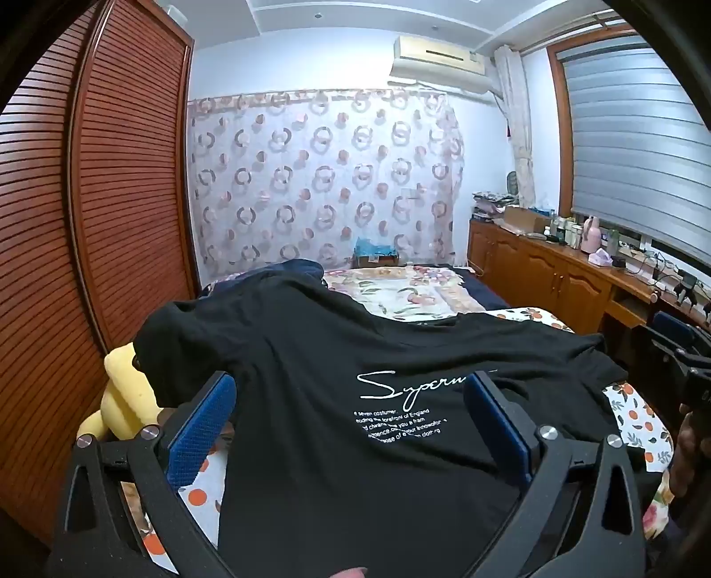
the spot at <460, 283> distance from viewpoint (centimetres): 127.5
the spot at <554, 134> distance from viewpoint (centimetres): 131.8
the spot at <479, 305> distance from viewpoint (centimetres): 105.7
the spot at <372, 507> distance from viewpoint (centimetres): 17.8
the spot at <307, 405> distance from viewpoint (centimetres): 25.5
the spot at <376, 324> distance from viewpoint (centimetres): 43.2
